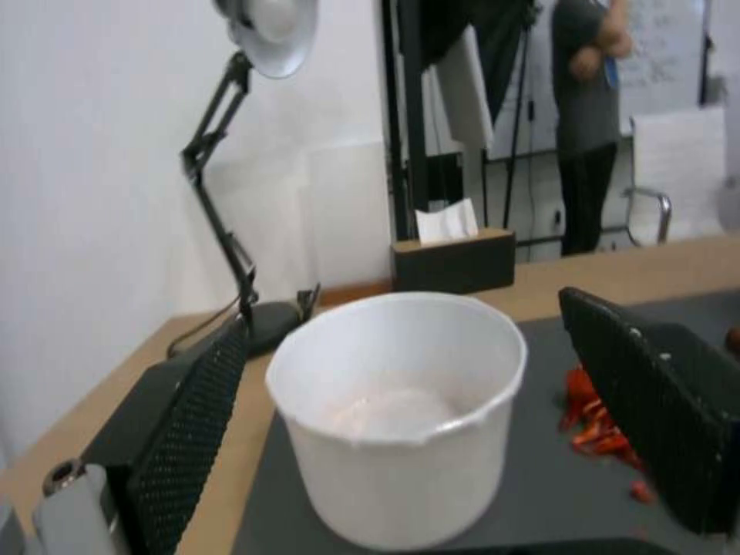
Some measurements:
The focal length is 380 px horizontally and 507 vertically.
Prompt: Determine whether the point at column 597, row 407 is located at a distance greater than 0.6 meters from the camera. Write 1 for yes and 0 for no.
Response: 0

Prompt: camera to the point at column 173, row 27 distance pls
Use m. Digits only.
Response: 0.687

Prompt: Distance, the point at column 475, row 388 to the point at column 35, row 267? Use m. Digits only.
Response: 0.890

Prompt: Which is closer to the camera if you compare the point at column 475, row 388 and the point at column 35, row 267?
Response: point at column 475, row 388

Prompt: How far apart are the point at column 681, row 260 and the point at column 435, row 114 in real space, point to point? Use m. Digits only.
Response: 2.083

Prompt: I want to know how far the point at column 314, row 151 is from the camera. Use m. Digits only.
Response: 0.750

